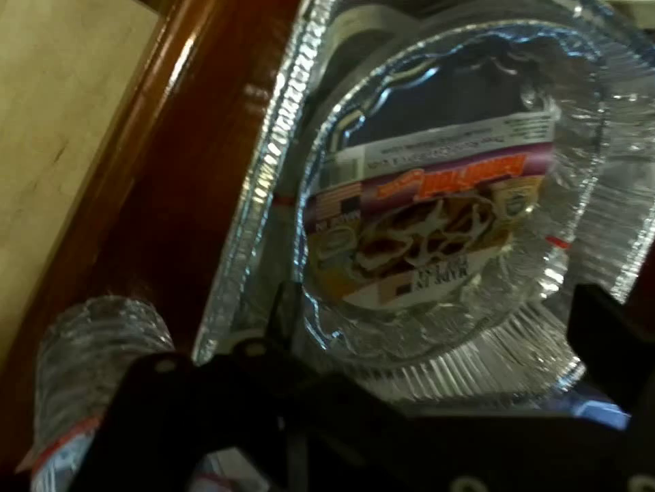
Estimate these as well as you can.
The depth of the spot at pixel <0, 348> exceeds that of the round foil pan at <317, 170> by 4.9 inches.
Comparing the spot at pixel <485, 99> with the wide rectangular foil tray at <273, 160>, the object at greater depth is the spot at pixel <485, 99>.
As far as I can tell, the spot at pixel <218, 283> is 8.6 inches from the camera.
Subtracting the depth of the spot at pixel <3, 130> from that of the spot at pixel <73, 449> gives -6.3 inches.
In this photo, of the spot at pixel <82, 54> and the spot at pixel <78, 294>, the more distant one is the spot at pixel <82, 54>.
